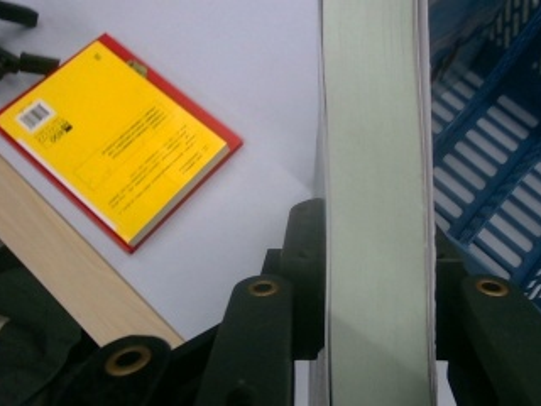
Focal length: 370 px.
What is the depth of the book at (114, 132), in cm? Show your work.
True size ≈ 17.1 cm
Edges: (62, 188), (164, 80)
Size in pixels = sqrt((164 - 62)^2 + (188 - 80)^2) = 149 px
Depth = focal length * true size / size in pixels = 370 * 17.1 / 149 = 42.5 cm
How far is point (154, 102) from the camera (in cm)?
42.0
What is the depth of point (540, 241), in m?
0.409
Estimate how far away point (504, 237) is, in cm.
41.1
